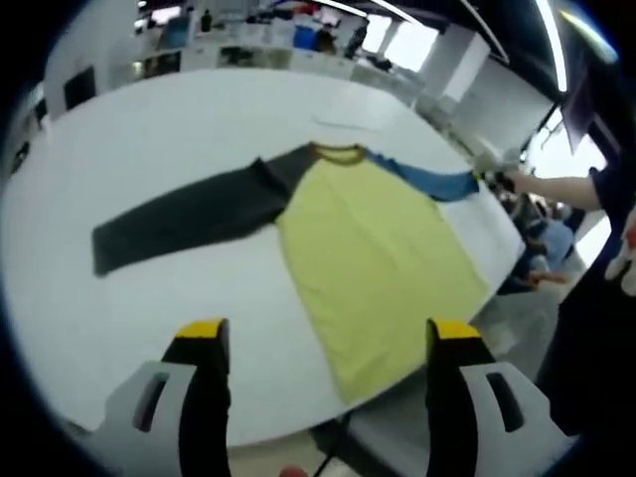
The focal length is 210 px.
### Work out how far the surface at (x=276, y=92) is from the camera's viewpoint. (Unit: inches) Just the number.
23

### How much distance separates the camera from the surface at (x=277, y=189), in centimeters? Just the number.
33

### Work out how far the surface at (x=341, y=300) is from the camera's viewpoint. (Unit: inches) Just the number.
10

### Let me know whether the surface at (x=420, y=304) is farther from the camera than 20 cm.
yep

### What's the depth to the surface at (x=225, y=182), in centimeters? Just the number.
30

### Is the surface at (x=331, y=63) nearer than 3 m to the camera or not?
yep

